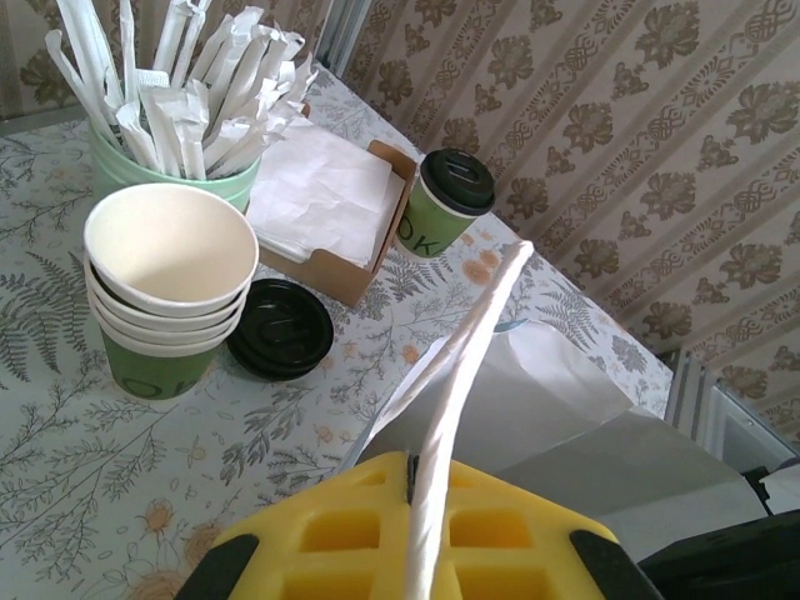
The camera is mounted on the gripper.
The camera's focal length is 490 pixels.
From the camera's view, to reach the black lid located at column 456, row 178, which way must the napkin tray located at column 326, row 271 travel horizontally?

Right

Against the cup, is the white handle farther from or nearer to the camera? Reply farther or closer.

Closer

Direction in the image for moving the white handle to the napkin tray located at column 326, row 271? Answer up or down.

Up

Direction check: does moving the white handle to the cup mean going left or right in the image?

Left

Which vertical direction in the frame gets the black lid over to the white handle?

Down

